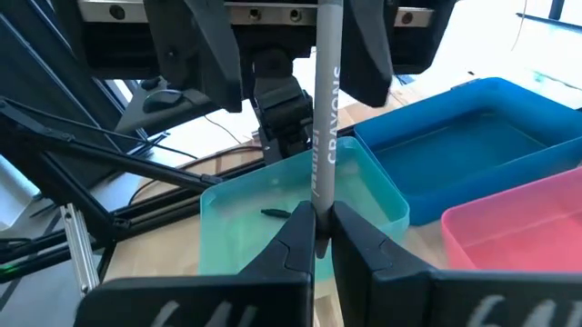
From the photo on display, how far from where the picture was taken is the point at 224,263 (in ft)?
1.37

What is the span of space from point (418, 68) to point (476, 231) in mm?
252

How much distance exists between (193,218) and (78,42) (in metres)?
0.43

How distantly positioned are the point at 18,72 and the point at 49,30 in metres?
0.40

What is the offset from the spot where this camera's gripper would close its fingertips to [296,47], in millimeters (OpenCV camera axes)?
(-11, -84, 57)

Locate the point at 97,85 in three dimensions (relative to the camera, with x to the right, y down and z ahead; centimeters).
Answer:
(-174.6, -68.8, 255.8)

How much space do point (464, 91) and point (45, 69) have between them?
113.01 inches

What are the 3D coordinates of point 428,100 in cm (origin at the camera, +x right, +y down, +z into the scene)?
(21.9, -10.6, 48.8)

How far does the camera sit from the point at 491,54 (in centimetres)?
231.3

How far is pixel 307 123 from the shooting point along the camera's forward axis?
466 mm

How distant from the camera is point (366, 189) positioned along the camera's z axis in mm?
458

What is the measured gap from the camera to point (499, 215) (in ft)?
1.09

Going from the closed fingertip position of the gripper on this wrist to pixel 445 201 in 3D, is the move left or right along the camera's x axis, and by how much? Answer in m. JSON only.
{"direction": "right", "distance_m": 0.168}

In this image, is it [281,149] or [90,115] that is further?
[90,115]

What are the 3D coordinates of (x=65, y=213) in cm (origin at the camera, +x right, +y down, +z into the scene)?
(-36.5, 7.7, 45.9)

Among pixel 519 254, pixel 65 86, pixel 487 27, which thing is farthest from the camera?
pixel 487 27

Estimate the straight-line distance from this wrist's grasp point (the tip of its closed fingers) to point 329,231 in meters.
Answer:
0.02

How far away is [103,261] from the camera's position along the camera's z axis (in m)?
0.50

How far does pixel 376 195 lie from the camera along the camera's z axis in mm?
430

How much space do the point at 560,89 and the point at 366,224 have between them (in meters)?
2.44

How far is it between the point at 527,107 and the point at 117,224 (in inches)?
27.10

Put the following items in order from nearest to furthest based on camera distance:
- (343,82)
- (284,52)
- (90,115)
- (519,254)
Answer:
(343,82) → (284,52) → (519,254) → (90,115)

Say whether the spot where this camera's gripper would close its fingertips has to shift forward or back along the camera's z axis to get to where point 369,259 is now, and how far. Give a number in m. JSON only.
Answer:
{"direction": "back", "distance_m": 0.044}

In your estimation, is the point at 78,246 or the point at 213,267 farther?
the point at 78,246

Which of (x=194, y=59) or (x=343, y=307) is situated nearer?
(x=343, y=307)

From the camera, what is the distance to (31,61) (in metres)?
2.17

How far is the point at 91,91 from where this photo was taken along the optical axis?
2502 millimetres
